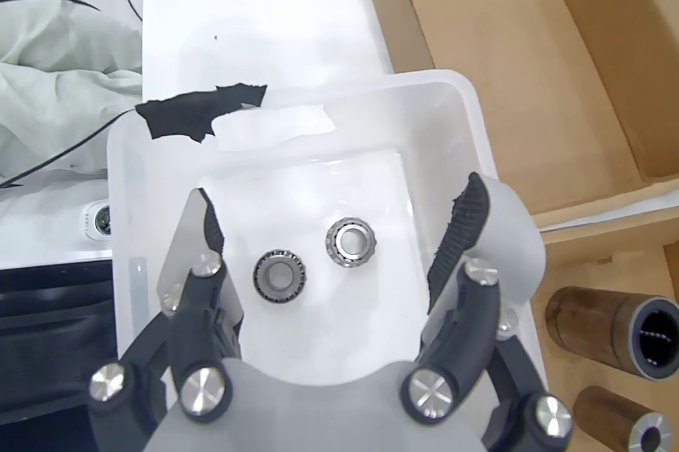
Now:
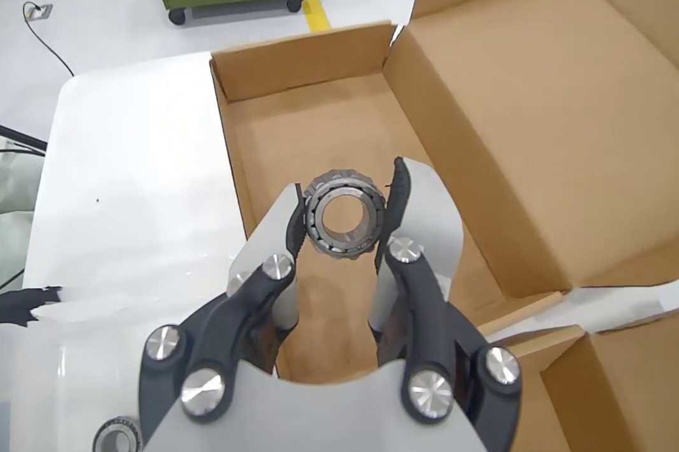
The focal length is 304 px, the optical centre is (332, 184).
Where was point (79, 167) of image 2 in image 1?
[187, 0]
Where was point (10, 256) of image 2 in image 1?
[84, 113]
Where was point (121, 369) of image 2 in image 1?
[267, 209]
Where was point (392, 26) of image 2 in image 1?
out of view
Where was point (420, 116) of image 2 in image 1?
out of view
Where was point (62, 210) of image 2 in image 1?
[175, 46]
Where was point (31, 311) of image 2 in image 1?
[216, 121]
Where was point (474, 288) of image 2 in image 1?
[614, 166]
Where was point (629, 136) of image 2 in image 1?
out of view
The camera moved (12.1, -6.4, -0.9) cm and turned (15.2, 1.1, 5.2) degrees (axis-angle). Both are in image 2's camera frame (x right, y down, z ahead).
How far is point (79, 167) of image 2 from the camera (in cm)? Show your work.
Same point in image 1: (187, 0)
Lens distortion: too large to triangulate
Depth ≈ 32.0 cm
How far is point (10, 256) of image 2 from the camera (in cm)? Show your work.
Same point in image 1: (84, 113)
Lens distortion: too large to triangulate
Depth ≈ 41.6 cm
